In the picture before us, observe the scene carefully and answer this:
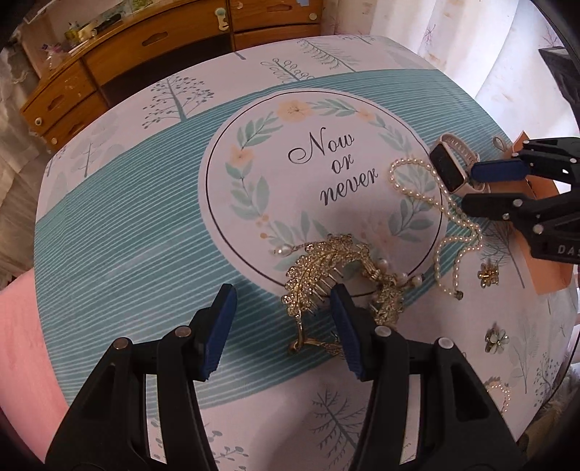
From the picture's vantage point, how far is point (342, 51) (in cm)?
24.6

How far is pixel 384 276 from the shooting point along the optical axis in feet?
0.410

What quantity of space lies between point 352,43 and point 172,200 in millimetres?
363

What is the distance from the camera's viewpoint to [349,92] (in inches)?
7.89

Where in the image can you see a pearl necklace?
(443,209)

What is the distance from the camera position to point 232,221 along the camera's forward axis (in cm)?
14.6

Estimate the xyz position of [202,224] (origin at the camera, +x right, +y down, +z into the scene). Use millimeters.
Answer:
(-56, -3, 145)

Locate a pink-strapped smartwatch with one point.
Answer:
[450,167]

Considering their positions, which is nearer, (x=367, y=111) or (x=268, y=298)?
(x=268, y=298)

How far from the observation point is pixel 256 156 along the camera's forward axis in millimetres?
166

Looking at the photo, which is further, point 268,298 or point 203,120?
point 203,120

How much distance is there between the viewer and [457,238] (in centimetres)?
13.7

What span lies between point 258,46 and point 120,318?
0.369 m

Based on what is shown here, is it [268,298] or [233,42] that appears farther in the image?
[233,42]

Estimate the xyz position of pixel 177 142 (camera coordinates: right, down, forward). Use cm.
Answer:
(-9.6, -7.7, 17.4)

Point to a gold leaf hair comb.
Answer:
[319, 261]

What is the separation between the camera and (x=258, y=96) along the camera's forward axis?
0.195 m

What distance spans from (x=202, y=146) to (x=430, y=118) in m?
0.245

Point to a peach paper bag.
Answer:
(544,268)

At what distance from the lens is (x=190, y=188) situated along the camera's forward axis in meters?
0.156

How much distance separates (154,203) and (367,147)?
179 millimetres
